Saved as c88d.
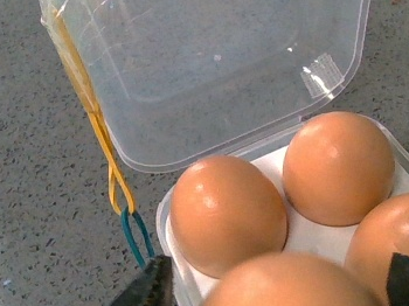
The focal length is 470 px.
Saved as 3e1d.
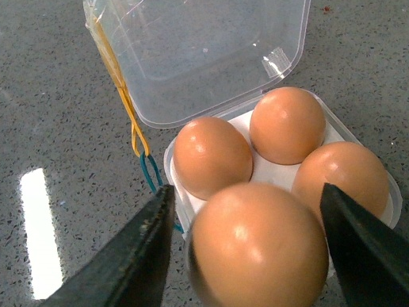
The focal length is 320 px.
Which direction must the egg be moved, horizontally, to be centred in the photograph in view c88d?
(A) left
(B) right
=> A
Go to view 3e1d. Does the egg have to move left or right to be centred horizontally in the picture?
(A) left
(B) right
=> A
